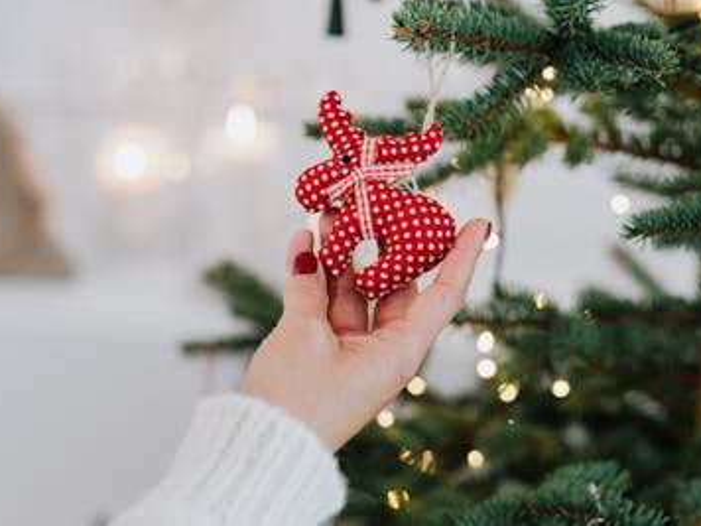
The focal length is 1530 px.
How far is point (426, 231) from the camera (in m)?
0.943
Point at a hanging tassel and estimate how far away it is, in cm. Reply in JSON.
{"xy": [335, 0], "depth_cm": 118.4}
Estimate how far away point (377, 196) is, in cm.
95.1
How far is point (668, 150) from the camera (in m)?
1.159
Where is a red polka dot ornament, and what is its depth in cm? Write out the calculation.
Pixel: (375, 203)
Endpoints: (333, 91), (404, 284)
Apparent size = √((404 - 333)² + (284 - 91)²) = 206 px
Real size ≈ 12.8 cm
Depth = focal length · real size / apparent size = 1530 · 12.8 / 206 = 95.1 cm
